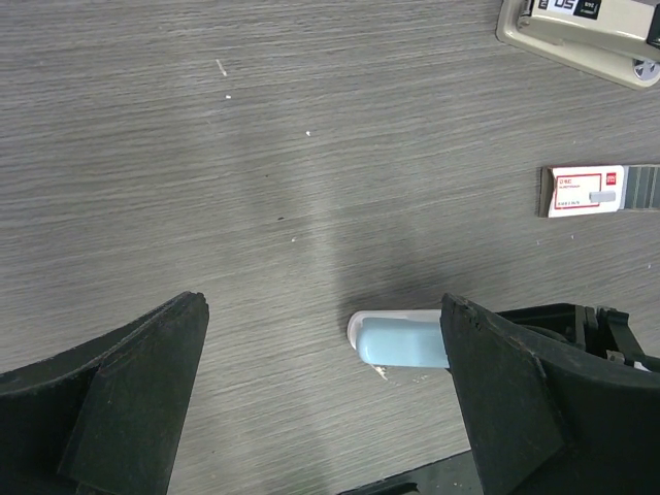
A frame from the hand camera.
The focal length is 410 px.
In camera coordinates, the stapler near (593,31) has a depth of 10.5 in.
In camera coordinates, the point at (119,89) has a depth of 9.5 in.
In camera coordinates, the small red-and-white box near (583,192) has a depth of 12.7 in.
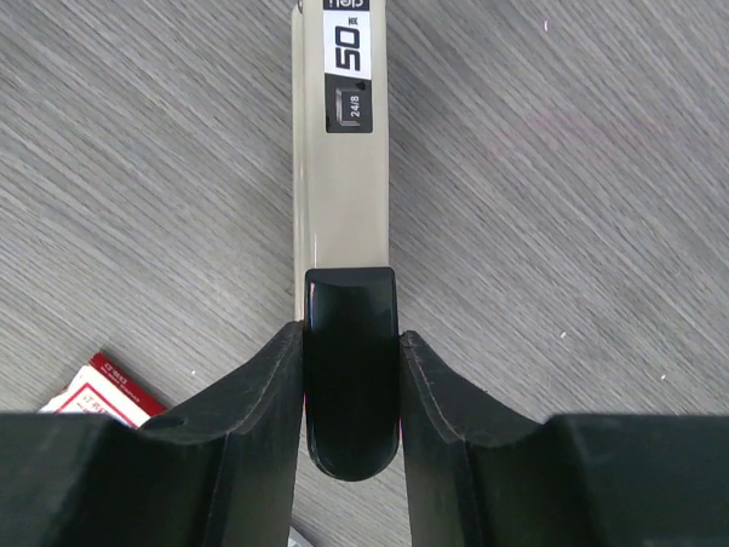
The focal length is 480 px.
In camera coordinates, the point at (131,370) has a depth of 7.3 in.
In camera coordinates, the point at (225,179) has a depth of 6.8 in.
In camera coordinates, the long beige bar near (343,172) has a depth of 5.3 in.
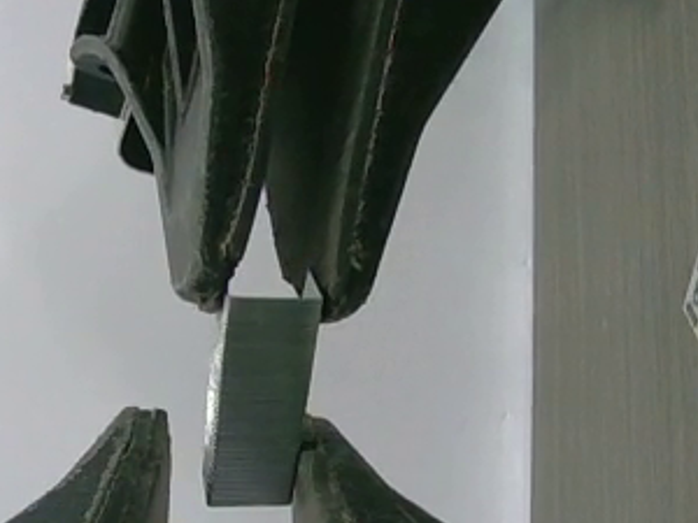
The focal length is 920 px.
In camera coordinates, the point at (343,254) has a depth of 4.7 in.
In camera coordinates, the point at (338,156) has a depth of 5.0 in.
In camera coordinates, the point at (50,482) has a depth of 24.0 in.
